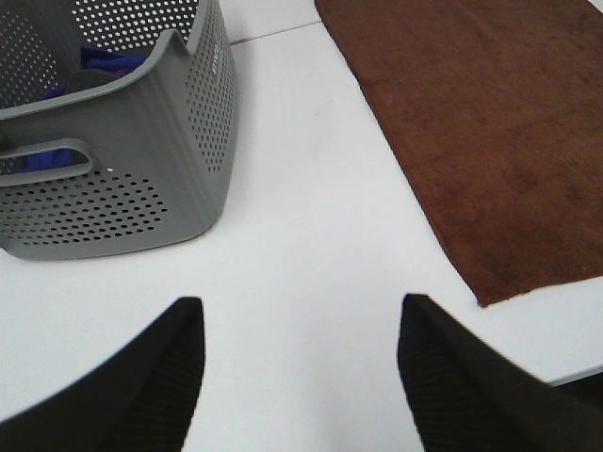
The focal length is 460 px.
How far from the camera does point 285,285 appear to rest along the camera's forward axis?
41.4cm

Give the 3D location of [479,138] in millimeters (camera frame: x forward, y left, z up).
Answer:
(492, -189, 70)

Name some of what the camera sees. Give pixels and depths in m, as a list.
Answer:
- basket (123, 160): 0.360 m

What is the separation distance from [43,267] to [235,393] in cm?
24.7

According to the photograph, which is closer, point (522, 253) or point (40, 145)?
point (40, 145)

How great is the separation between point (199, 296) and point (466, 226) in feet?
0.82

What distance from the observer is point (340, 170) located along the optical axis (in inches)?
19.45

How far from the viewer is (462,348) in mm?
89

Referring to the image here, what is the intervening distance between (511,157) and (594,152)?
78mm

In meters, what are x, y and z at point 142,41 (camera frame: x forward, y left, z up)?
(0.641, 0.215, 0.224)

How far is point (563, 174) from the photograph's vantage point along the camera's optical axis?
448 mm

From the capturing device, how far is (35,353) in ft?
1.34

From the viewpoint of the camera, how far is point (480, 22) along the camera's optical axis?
62.5 centimetres

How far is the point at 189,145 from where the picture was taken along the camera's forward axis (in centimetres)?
39.0

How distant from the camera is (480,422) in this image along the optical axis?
0.245 ft

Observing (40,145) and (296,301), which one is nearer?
(40,145)

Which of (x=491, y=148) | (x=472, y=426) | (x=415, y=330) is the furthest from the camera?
(x=491, y=148)

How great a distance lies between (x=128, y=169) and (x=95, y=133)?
43mm
